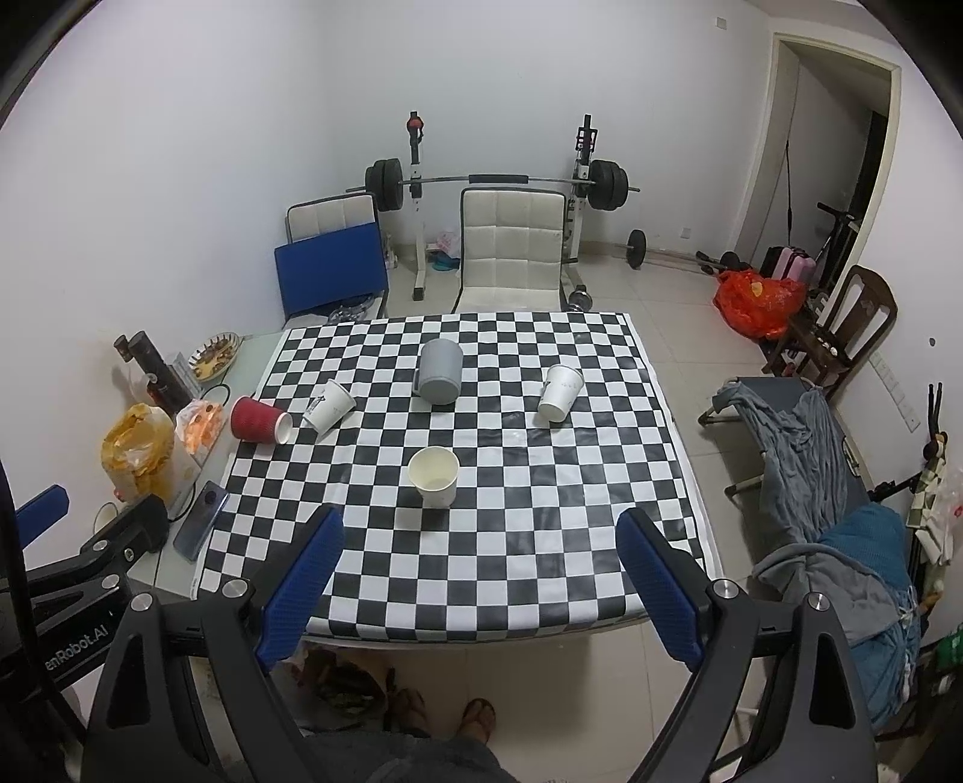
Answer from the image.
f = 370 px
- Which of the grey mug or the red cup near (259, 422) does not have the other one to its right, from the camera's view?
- The grey mug.
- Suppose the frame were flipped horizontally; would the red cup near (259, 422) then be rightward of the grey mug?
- Yes.
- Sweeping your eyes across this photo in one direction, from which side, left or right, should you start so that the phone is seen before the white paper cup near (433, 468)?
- Left.
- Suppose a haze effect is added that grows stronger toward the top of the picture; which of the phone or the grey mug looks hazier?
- The grey mug.
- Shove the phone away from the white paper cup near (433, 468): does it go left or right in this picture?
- Left.
